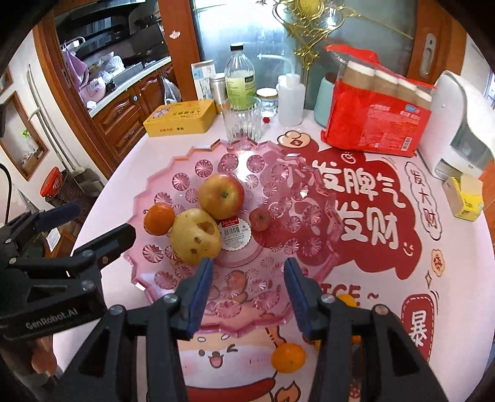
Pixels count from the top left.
Is the sign of range_to(the orange at (289, 356)) minus range_to(the reddish-brown round fruit at (220, 196)) negative or positive?
Answer: Negative
If this image loads line by line from the bottom up, which of the orange at (289, 356) or the reddish-brown round fruit at (220, 196) appears on screen first?
Answer: The orange
